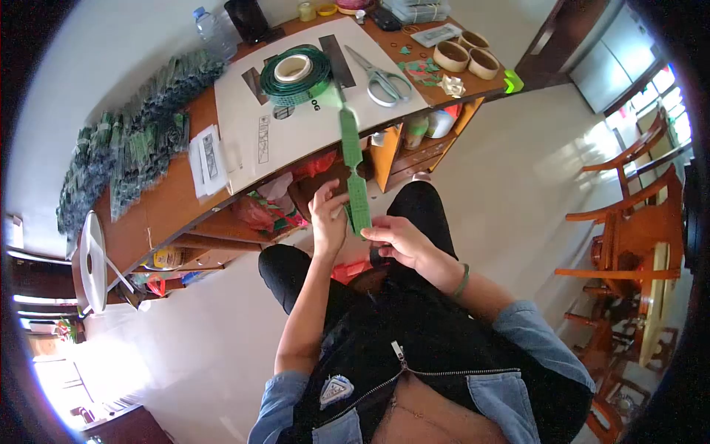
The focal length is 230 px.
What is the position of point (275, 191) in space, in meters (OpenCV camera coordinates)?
(-0.293, -0.094, 0.809)

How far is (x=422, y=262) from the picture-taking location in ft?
1.11

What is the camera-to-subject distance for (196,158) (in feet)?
1.28

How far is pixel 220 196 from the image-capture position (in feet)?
1.23

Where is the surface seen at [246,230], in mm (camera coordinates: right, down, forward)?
(-457, 57, 888)

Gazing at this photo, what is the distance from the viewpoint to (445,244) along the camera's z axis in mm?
524

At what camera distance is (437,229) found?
52.5 cm

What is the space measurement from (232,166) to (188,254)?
0.56 metres

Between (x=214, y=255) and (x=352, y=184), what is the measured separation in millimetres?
788

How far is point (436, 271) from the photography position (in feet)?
1.09

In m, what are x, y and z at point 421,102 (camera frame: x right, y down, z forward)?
(0.124, -0.212, 0.369)

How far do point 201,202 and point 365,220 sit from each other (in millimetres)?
320

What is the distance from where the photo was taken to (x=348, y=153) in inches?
14.83

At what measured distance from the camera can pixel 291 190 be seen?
2.766 feet

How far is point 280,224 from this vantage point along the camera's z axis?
1036mm
